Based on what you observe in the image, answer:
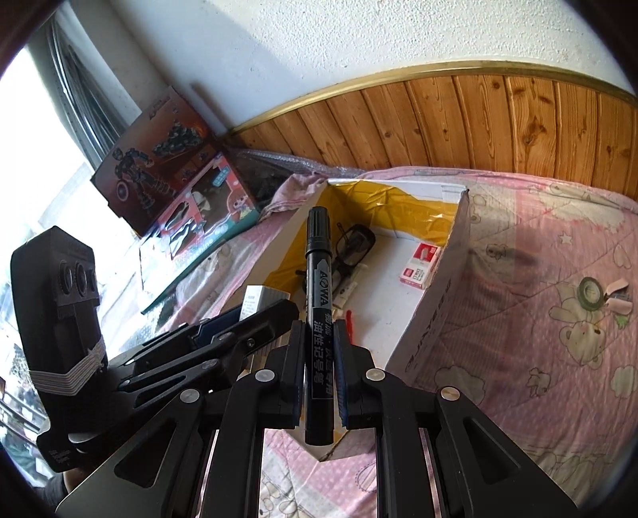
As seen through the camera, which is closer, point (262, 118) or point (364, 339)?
point (364, 339)

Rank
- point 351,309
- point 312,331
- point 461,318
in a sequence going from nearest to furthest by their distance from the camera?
point 312,331 < point 461,318 < point 351,309

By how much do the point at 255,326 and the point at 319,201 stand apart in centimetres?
29.2

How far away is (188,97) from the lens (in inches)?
24.58

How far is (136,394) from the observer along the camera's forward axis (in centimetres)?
6.8

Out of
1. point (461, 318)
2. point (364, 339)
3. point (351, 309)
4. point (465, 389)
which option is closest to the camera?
point (465, 389)

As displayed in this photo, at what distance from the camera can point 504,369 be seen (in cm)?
19.7

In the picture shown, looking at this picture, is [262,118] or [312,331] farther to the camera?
[262,118]

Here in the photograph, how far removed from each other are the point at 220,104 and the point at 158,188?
34.2 centimetres

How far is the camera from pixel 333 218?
40.7 cm

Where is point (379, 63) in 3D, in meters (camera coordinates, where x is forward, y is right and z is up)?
(0.323, 0.114, 0.361)

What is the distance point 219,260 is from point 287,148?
358 mm

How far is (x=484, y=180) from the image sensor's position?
0.359 metres

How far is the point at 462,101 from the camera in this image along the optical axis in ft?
0.959

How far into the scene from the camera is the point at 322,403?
98 millimetres

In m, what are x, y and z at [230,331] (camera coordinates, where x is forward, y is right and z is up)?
(0.117, -0.043, -0.034)

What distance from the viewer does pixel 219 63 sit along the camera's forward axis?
459mm

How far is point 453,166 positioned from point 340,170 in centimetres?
28.1

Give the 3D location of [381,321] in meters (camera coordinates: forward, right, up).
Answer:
(0.319, 0.089, -0.077)

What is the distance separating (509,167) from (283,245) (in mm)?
440

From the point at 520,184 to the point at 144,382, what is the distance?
0.545 m

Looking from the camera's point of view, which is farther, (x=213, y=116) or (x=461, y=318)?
(x=213, y=116)

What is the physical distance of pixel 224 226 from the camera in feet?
1.892
